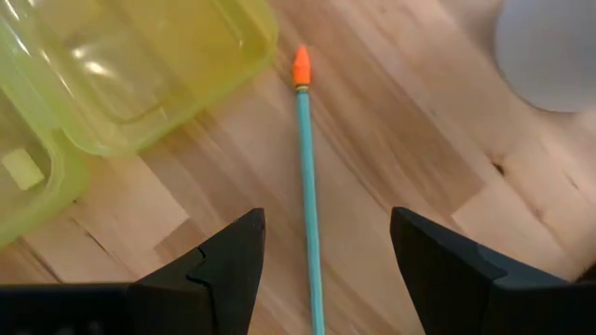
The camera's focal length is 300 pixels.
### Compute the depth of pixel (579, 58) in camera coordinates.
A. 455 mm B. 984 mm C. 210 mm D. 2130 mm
C. 210 mm

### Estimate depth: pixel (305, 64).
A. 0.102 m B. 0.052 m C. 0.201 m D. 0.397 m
C. 0.201 m

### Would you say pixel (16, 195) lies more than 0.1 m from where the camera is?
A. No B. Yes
B. Yes

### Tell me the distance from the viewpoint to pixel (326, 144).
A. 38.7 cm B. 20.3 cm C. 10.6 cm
B. 20.3 cm

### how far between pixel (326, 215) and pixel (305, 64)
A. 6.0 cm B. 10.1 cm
B. 10.1 cm

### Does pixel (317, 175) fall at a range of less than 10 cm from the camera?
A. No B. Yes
A. No

